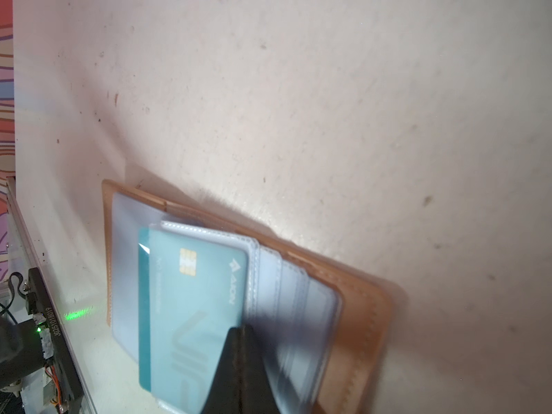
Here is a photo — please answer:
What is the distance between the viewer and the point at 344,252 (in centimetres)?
7.8

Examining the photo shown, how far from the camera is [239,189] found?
9.3 cm

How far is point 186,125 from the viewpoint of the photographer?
10.3cm

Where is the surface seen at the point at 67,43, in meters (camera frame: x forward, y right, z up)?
(0.168, -0.172, 0.127)

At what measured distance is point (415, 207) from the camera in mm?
67

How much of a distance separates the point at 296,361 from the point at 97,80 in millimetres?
199

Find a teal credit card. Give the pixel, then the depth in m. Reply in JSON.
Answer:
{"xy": [196, 304], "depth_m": 0.100}

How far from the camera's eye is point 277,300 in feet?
0.282

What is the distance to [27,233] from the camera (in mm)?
327

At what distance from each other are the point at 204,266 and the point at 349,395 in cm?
6.6

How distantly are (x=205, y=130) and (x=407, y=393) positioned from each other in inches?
4.33

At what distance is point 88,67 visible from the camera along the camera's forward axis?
151mm

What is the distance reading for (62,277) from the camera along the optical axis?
243 mm

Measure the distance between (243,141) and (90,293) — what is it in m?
0.220

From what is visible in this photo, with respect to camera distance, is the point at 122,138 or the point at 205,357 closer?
the point at 205,357

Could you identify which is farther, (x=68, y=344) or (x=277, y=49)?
(x=68, y=344)

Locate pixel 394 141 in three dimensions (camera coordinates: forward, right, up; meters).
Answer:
(0.067, 0.031, 0.016)

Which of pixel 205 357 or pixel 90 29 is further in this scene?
pixel 90 29
